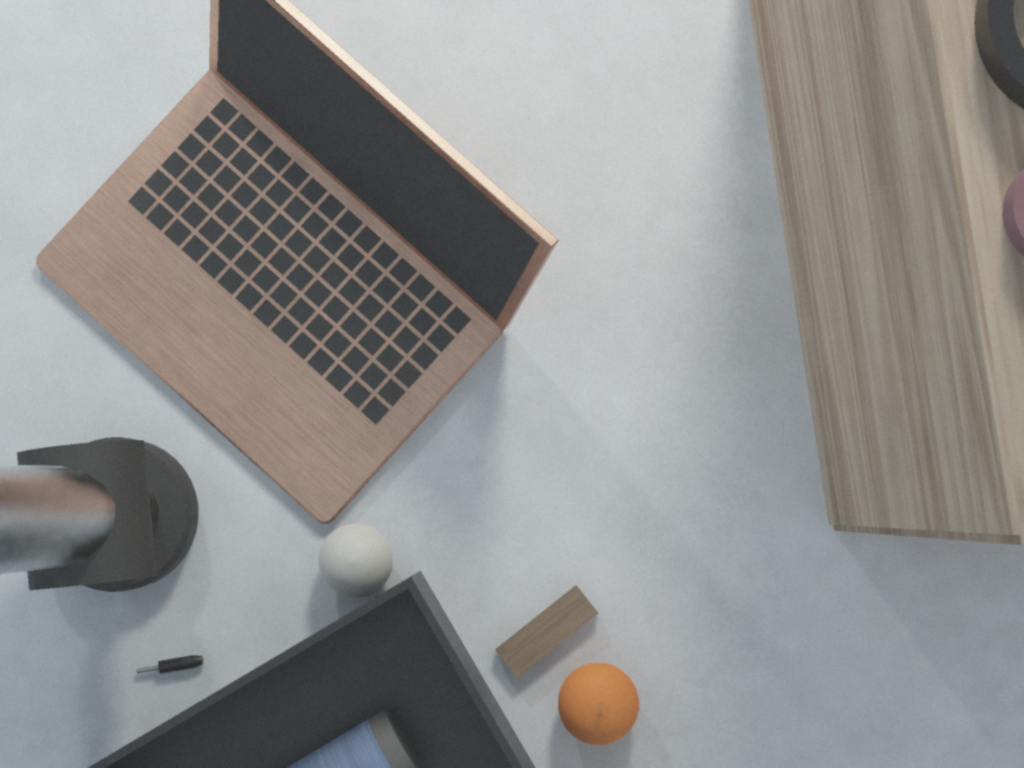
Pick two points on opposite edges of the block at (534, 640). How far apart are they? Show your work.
Real size: about 7.8 cm
Edge pixels: (506, 663), (586, 599)
Size in the image = sqrt((586 - 506)^2 + (663 - 599)^2) = 102 px
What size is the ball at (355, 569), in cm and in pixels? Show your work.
Real size: about 5.5 cm
Edge pixels: (355, 524), (355, 597)
Size in the image = 597 - 524 = 73 px
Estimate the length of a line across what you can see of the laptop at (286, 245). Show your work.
Real size: about 31.2 cm
Edge pixels: (154, 128), (449, 390)
Size in the image = sqrt((449 - 154)^2 + (390 - 128)^2) = 395 px
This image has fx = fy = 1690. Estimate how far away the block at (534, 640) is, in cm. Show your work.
Depth = focal length * real size / size in the image = 1690 * 7.8 / 102 = 129.2 cm
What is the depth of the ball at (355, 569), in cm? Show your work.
Depth = focal length * real size / size in the image = 1690 * 5.5 / 73 = 127.3 cm
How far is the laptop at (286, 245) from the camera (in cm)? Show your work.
Depth = focal length * real size / size in the image = 1690 * 31.2 / 395 = 133.5 cm
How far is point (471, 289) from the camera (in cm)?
130.0
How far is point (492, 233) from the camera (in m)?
1.191
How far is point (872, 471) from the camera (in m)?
1.136
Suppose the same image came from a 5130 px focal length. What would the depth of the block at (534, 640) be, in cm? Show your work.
Depth = focal length * real size / size in the image = 5130 * 7.8 / 102 = 392.3 cm
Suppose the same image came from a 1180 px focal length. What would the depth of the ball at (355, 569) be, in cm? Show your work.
Depth = focal length * real size / size in the image = 1180 * 5.5 / 73 = 88.9 cm
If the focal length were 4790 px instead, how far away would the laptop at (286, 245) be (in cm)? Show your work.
Depth = focal length * real size / size in the image = 4790 * 31.2 / 395 = 378.3 cm
